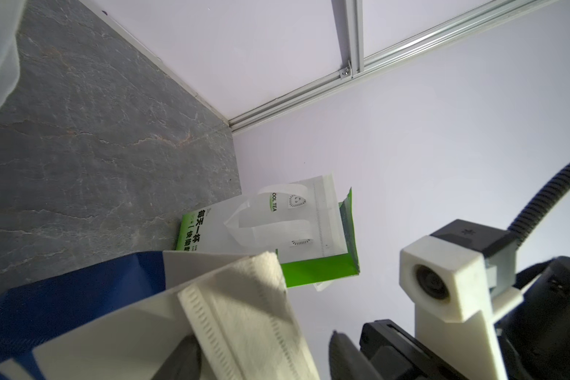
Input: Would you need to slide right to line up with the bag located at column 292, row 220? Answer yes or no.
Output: Yes.
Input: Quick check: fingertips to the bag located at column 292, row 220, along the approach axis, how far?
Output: About 22.2 cm.
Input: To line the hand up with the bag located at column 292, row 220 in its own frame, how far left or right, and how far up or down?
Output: 4.3 cm right; 7.2 cm down.
